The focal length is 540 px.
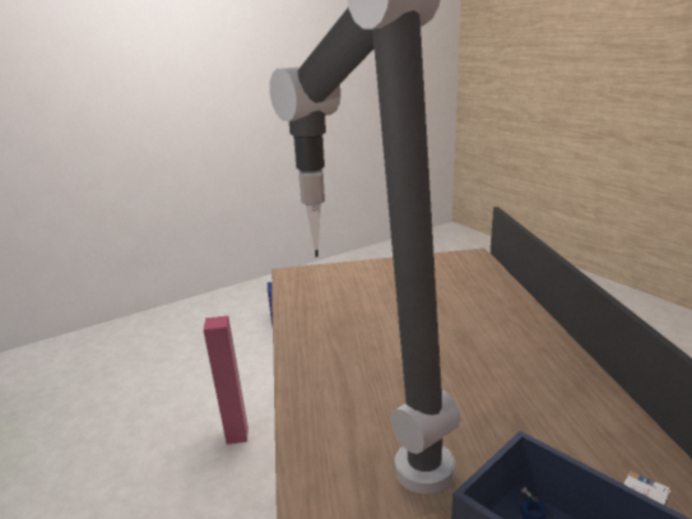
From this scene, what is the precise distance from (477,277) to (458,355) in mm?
494

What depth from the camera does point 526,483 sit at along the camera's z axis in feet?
3.111

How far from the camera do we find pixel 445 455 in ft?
3.306

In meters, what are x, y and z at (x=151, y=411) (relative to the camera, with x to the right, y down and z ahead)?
(-0.981, 0.769, 2.700)

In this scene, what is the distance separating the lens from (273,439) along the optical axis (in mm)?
2452

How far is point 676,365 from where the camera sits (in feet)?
3.519

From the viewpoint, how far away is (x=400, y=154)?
31.02 inches

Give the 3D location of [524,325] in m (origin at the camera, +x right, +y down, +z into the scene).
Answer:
(0.512, 0.190, 1.506)

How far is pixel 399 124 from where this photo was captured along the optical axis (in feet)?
2.541

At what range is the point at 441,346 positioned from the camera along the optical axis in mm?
1432

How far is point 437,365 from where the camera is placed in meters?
0.908

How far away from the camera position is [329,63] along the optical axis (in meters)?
0.860

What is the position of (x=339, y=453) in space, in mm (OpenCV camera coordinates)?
(-12, 400, 1080)
